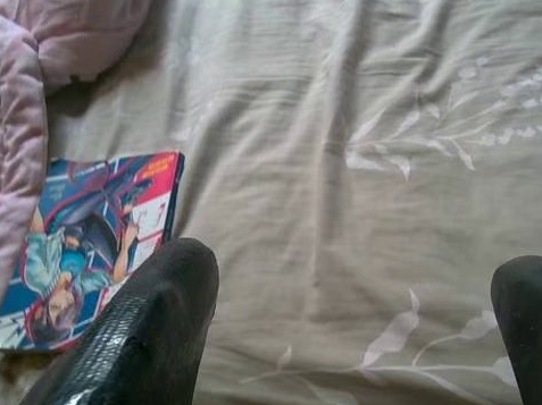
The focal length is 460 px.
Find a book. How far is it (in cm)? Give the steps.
Location: (105, 213)
Edges: (55, 350), (126, 158)
Size in pixels = √((126 - 55)² + (350 - 158)²) = 205 px
Physical size ≈ 20.8 cm
Depth = focal length × physical size / size in pixels = 460 × 20.8 / 205 = 46.7 cm
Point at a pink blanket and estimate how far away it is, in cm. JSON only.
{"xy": [33, 32], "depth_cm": 54.1}
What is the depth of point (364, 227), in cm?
40.0
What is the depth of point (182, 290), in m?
0.078
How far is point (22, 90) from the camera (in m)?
0.505
